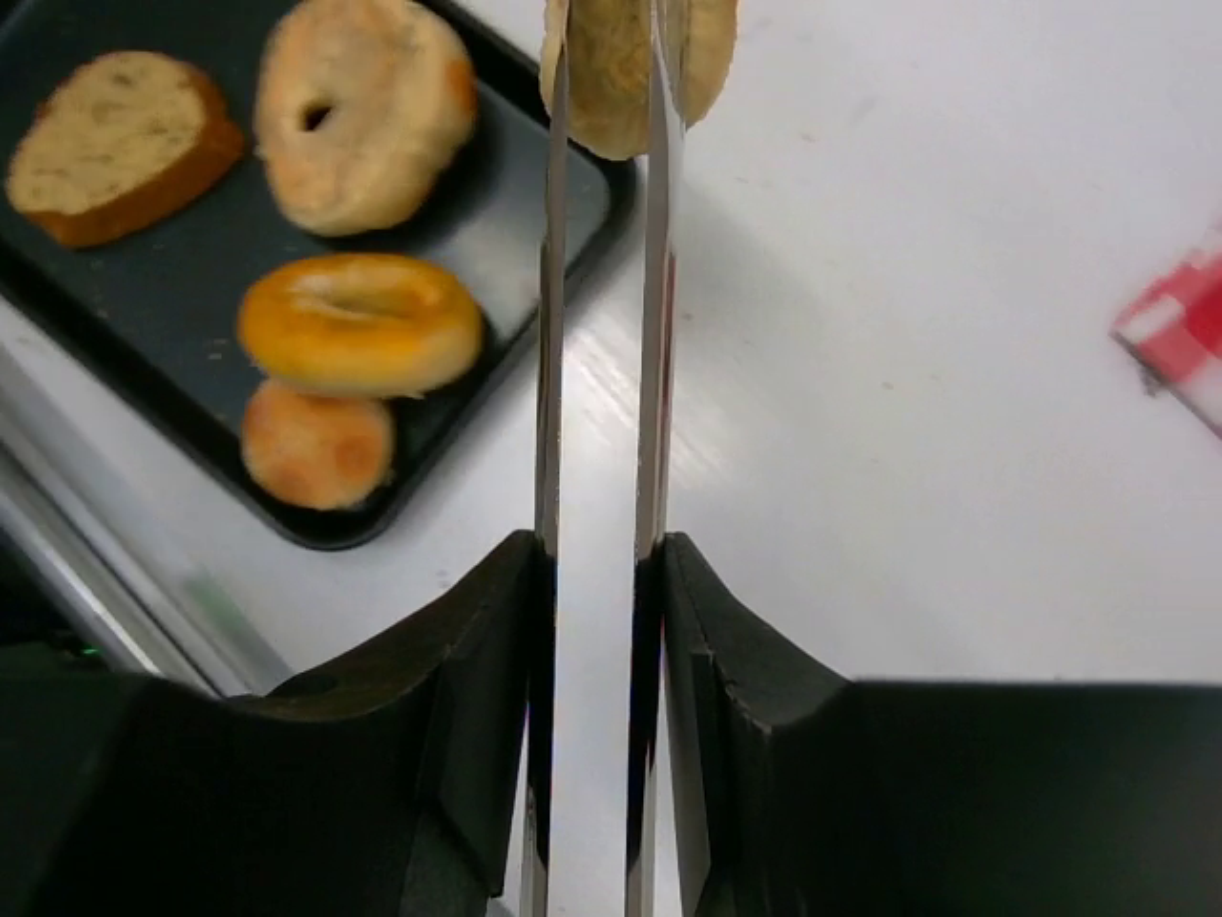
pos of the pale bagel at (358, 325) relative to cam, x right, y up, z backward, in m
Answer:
(-0.106, 0.050, -0.292)
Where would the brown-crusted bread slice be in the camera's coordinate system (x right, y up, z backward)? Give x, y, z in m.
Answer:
(-0.230, 0.148, -0.345)
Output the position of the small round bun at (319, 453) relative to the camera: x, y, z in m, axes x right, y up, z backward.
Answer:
(-0.131, 0.000, -0.317)
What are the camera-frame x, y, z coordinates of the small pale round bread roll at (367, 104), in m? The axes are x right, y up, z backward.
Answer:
(-0.110, 0.147, -0.313)
